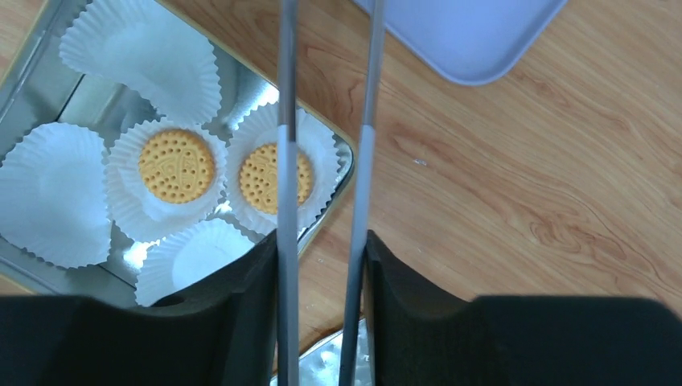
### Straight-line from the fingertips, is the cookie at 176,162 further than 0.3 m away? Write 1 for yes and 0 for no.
0

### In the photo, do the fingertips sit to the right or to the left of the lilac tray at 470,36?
Left

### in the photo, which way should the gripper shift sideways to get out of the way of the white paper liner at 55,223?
Right

